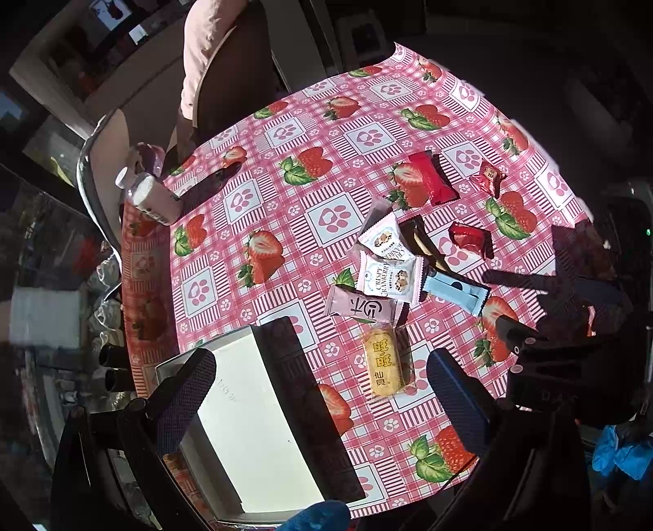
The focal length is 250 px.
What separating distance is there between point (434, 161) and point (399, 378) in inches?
12.68

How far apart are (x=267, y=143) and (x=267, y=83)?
34.6 centimetres

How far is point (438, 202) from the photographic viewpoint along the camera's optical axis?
0.32 m

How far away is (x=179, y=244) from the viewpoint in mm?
434

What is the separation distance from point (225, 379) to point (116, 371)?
667 mm

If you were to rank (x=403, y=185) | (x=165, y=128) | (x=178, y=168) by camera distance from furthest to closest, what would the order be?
(x=165, y=128), (x=178, y=168), (x=403, y=185)

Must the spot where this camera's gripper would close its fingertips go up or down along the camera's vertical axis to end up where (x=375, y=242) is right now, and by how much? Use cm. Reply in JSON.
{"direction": "up", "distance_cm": 7.8}

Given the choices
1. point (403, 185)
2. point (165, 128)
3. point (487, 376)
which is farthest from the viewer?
point (165, 128)

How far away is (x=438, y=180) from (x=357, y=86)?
0.32 meters

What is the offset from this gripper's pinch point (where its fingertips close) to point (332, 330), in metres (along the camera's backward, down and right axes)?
(-0.191, 0.034, 0.015)

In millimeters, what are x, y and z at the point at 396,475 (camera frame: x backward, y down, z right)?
(-242, 258, 98)

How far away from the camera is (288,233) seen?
0.38 m

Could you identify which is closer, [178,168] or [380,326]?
[380,326]

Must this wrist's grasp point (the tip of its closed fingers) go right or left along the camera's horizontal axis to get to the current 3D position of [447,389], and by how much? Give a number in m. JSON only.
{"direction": "right", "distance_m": 0.050}

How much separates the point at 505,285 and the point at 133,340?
0.61 meters

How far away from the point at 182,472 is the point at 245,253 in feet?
1.33

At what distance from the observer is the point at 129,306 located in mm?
378

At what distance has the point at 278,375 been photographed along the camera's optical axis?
0.32 meters

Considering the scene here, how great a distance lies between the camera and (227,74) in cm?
43.8

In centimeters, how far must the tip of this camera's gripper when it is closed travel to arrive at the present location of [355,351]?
19.1

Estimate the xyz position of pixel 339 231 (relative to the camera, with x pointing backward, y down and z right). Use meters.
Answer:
(-0.354, -0.066, 0.026)

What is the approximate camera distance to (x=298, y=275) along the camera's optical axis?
0.35m

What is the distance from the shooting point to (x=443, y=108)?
361mm

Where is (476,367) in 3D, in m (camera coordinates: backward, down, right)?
(-0.257, 0.112, 0.194)

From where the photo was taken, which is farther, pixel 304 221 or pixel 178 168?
pixel 178 168

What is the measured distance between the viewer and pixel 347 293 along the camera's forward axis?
0.31 m

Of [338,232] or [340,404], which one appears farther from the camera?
[338,232]
